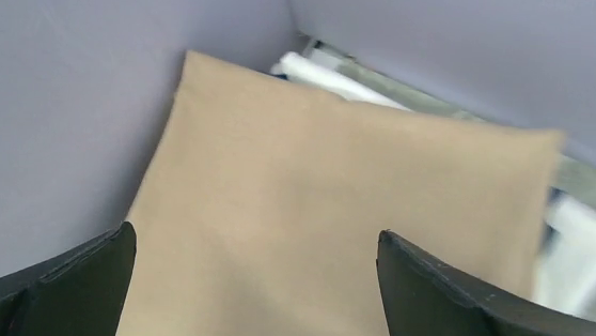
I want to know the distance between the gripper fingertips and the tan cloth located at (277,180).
11.8 centimetres

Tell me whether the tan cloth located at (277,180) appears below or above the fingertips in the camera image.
above

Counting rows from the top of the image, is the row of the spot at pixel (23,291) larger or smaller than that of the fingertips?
larger

